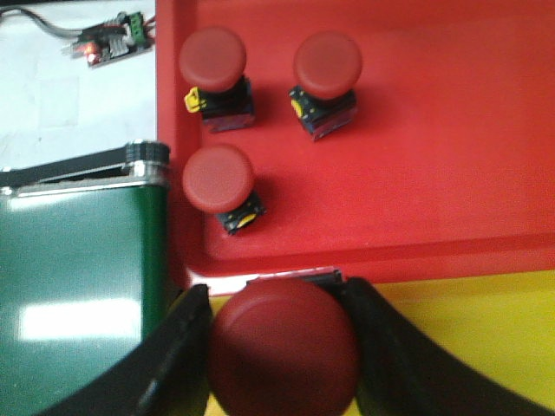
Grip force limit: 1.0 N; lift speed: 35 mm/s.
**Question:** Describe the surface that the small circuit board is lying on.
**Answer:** a white surface

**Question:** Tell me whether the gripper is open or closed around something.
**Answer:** The gripper is closed around a red button.

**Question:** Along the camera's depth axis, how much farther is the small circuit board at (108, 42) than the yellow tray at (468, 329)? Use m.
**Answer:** roughly 0.060m

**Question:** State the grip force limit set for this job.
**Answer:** The grip force limit is 1.0 N.

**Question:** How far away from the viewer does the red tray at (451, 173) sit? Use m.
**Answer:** roughly 0.298m

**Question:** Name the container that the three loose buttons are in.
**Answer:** the red tray

